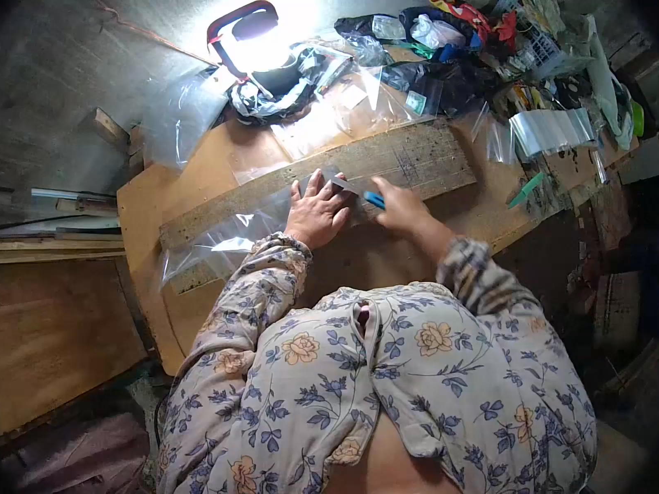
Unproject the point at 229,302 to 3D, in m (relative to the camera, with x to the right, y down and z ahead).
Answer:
(-0.126, 0.070, 0.298)

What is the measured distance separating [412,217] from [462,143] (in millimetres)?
304

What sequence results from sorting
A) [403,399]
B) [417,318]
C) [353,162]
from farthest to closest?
[353,162], [417,318], [403,399]

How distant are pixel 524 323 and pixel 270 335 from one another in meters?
0.294

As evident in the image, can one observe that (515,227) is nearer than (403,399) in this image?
No

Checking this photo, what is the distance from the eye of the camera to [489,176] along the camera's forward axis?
1.612 feet

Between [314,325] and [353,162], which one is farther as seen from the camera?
[353,162]

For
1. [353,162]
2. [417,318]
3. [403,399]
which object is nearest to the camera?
[403,399]

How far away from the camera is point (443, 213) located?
51.3 centimetres

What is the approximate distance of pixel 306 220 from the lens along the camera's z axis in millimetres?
427

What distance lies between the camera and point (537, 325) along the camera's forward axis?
21.2 cm

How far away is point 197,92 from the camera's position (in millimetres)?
480

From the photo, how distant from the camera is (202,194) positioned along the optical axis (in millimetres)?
505

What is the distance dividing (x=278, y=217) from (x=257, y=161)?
157mm

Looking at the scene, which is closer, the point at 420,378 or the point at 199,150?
the point at 420,378

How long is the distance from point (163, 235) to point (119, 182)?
65.7 cm

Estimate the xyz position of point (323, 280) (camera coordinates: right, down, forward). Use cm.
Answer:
(-1.2, 6.8, 51.7)

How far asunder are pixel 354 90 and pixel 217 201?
40.0cm

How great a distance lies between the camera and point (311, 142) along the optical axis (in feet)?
1.665

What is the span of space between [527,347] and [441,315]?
0.372 ft

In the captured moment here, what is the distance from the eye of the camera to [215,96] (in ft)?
1.624

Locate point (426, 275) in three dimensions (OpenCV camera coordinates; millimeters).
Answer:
(189, 55, 471)

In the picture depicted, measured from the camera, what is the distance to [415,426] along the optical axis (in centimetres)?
14.4
